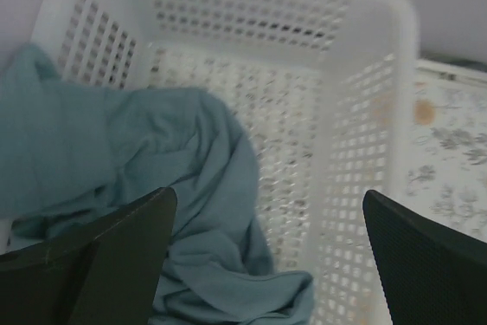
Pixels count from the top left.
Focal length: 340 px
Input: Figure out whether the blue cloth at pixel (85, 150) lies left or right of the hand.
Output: left
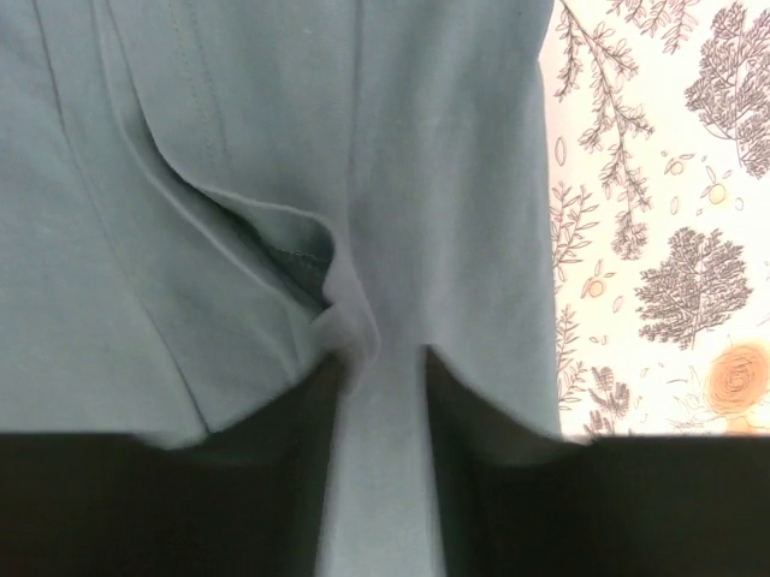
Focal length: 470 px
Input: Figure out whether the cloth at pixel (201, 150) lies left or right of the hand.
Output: left
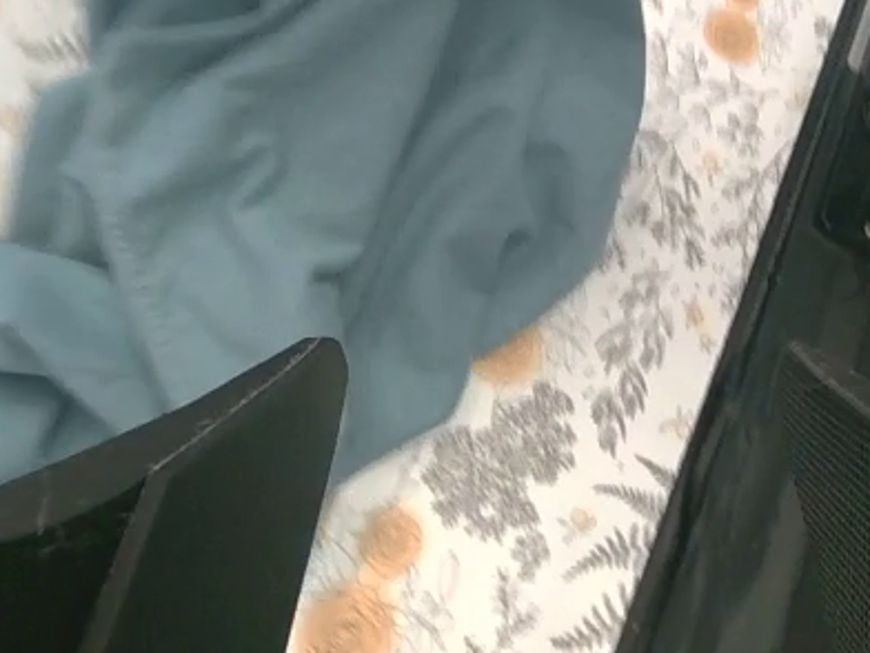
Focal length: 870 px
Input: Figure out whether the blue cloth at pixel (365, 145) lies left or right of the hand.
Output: left
